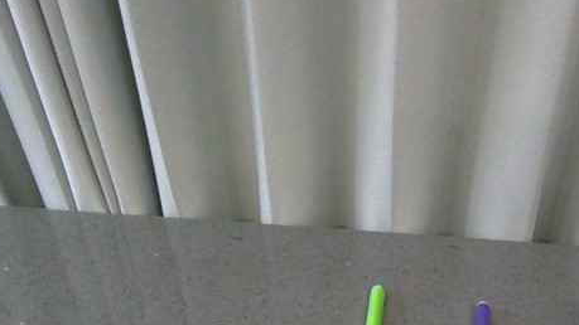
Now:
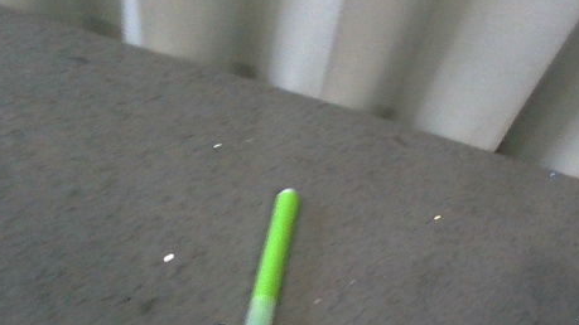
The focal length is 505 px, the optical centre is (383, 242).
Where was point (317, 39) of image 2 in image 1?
[381, 191]
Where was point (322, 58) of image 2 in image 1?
[387, 202]
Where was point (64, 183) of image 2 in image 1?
[239, 304]
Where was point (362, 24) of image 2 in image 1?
[408, 174]
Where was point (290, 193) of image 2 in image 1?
[379, 287]
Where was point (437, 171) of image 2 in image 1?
[485, 261]
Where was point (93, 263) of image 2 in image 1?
out of view
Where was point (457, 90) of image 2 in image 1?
[487, 202]
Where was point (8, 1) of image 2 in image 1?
[194, 215]
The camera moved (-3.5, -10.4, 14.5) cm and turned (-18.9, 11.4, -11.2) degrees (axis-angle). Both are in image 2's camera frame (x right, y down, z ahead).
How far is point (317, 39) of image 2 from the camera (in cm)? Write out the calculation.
Match in image 1: (381, 191)
Lens distortion: small
With the camera's turn undone = (381, 191) rotated by (18.9, -11.4, 11.2) degrees = (303, -2)
Disparity in y = -2 - 39 = -41 px
Pixels from centre = -2 - 242 = -244 px
Depth = (focal length * move down - pixels from centre * move ahead) / disparity = (505 * (-10.4) - (-244) * 14.5) / (-41) = (-5252 - (-3538)) / (-41) = -1714 / (-41) = 41.8 cm
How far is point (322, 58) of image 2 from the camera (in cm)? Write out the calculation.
Match in image 1: (387, 202)
Lens distortion: small
With the camera's turn undone = (387, 202) rotated by (18.9, -11.4, 11.2) degrees = (307, 13)
Disparity in y = 13 - 58 = -45 px
Pixels from centre = 13 - 242 = -229 px
Depth = (focal length * move down - pixels from centre * move ahead) / disparity = (505 * (-10.4) - (-229) * 14.5) / (-45) = (-5252 - (-3320.5)) / (-45) = -1931.5 / (-45) = 42.9 cm
